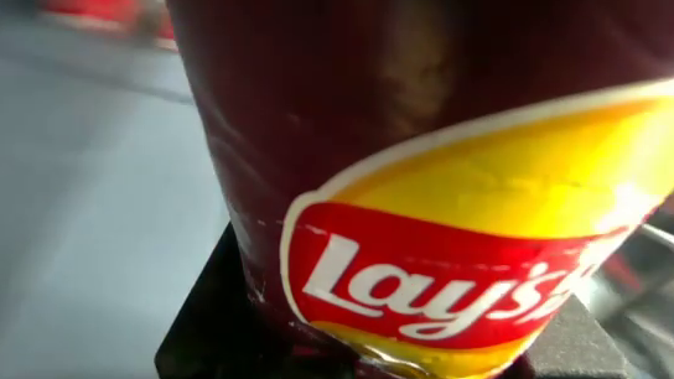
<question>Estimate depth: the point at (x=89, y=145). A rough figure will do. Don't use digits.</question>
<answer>thirty-four centimetres</answer>
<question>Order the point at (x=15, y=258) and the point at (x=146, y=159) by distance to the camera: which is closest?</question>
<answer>the point at (x=15, y=258)</answer>
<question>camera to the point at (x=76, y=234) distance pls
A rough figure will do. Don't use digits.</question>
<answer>twenty-eight centimetres</answer>
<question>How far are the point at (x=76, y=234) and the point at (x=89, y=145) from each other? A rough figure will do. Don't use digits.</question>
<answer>ten centimetres</answer>
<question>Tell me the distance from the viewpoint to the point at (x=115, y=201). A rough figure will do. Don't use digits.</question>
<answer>thirty-one centimetres</answer>
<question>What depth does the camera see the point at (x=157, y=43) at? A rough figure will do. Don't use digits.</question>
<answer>forty-nine centimetres</answer>
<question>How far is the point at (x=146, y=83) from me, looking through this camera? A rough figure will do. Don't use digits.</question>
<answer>forty-three centimetres</answer>
